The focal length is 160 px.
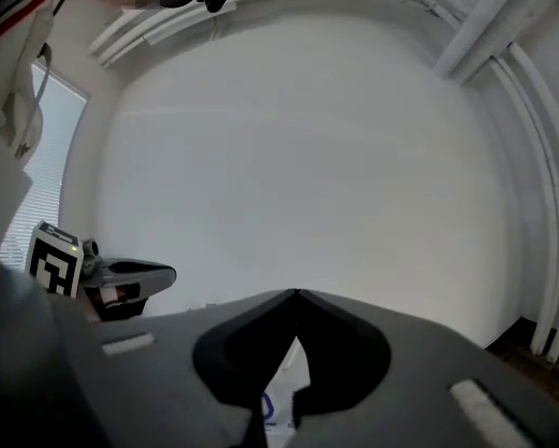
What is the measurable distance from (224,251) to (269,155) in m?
0.46

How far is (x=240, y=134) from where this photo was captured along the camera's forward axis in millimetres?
691

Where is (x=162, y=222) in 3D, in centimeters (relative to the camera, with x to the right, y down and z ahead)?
(-59.8, 0.2, 74.7)

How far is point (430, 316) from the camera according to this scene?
513 millimetres

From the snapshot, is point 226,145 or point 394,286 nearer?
point 394,286

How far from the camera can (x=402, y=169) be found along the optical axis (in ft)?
1.84

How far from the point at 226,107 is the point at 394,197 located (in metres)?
0.92

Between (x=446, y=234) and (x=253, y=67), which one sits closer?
(x=446, y=234)

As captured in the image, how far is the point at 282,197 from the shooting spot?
647mm

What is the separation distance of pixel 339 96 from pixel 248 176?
0.60m

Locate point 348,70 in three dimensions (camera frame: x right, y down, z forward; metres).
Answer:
(0.356, -0.837, 0.615)

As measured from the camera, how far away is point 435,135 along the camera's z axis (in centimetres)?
52.9

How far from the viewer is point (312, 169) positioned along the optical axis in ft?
2.07

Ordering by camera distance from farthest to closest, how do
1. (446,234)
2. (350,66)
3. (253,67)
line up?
(253,67), (350,66), (446,234)

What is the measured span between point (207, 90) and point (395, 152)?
3.510 ft

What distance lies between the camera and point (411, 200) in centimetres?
55.3

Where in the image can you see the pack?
(276, 399)

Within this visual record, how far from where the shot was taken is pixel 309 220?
2.054 ft
